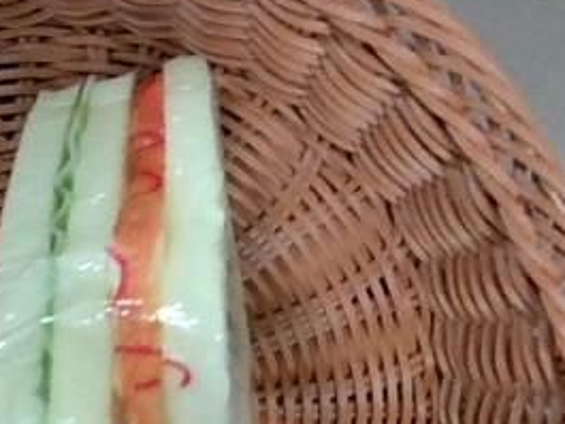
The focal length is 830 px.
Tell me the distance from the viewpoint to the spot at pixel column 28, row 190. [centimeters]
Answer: 18.5
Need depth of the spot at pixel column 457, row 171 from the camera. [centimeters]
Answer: 19.5
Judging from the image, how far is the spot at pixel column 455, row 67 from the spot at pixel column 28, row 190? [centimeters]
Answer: 9.8
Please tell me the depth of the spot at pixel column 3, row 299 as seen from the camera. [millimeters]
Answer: 168
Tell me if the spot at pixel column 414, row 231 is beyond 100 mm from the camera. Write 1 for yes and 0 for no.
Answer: 1
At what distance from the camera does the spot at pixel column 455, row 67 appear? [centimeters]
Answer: 18.3
